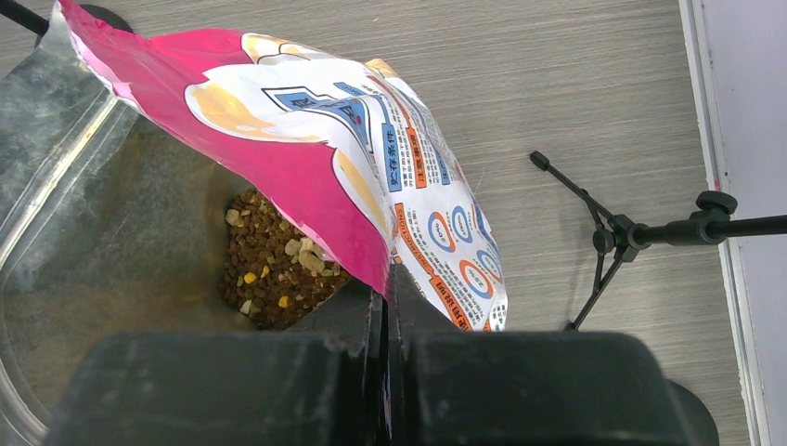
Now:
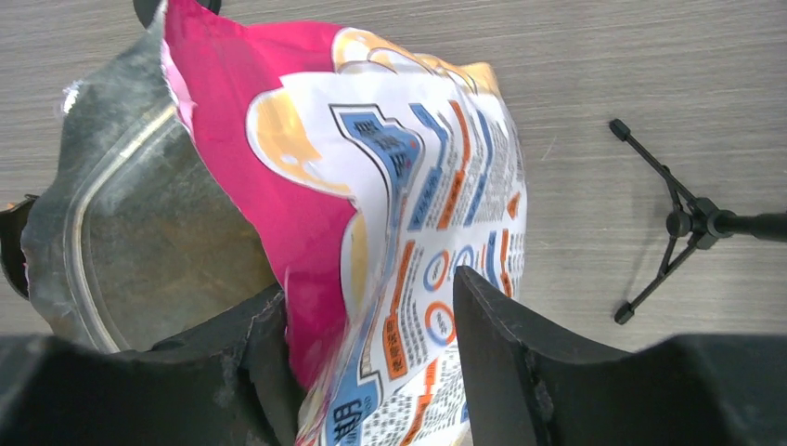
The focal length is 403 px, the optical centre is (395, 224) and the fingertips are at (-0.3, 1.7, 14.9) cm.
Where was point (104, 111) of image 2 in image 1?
[3, 147]
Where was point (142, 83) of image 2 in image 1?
[47, 104]
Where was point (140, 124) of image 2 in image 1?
[51, 161]
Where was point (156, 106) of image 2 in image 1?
[68, 134]
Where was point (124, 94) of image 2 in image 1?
[26, 122]
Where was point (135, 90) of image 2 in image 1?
[40, 115]
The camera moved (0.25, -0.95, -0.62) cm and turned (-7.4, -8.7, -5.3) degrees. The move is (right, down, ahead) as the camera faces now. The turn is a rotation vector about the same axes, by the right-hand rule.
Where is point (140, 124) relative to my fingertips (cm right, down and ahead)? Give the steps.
In image 1: (51, 161)
Lens distortion: small
Without the rotation = (51, 161) rotated by (7.4, 8.7, 5.3) degrees = (145, 89)
Parallax in y = 89 − 124 = -35 px
Pixels from centre = 89 − 224 = -135 px
Depth = (focal length × move down − pixels from centre × move ahead) / parallax = (403 × (-0.95) − (-135) × (-0.62)) / (-35) = (-382.85 − 83.7) / (-35) = -466.55 / (-35) = 13.3 cm
Right of the camera = (x − centre x) × depth / focal length = (140 − 395) × 13.3 / 403 = -8.4 cm
Down from the camera = (y − centre y) × depth / focal length = (124 − 224) × 13.3 / 403 = -3.3 cm
From the fingertips = (right, down, depth) − fingertips = (-8.4, -3.3, 13.3) − (-0.3, 1.7, 14.9) = (-8.1, -5.0, -1.6) cm
Between the fingers? no
